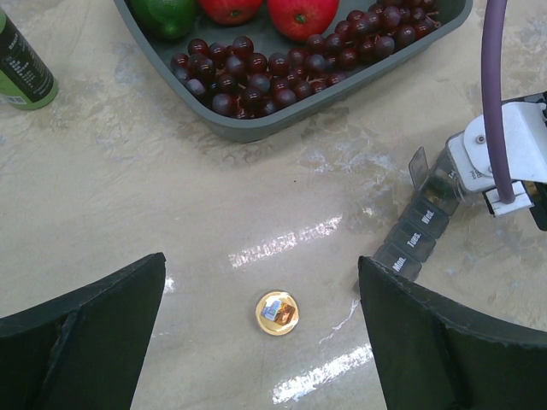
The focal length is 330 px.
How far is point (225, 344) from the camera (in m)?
0.285
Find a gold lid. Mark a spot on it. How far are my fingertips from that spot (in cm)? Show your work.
Where the fingertips would meet: at (260, 262), depth ~ 14.8 cm
Gold lid: at (276, 312), depth ~ 28.6 cm
Forward = object depth - fingertip depth = 28.6 - 14.8 = 13.8 cm
Right of the fingertips ~ 0.6 cm
Down from the fingertips ~ 6.5 cm
Straight-line distance = sqrt(forward**2 + right**2 + down**2) = sqrt(13.8**2 + 0.6**2 + 6.5**2) = 15.3 cm
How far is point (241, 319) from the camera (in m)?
0.293
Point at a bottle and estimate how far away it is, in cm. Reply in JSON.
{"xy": [29, 87], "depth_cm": 30.4}
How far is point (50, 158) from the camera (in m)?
0.315
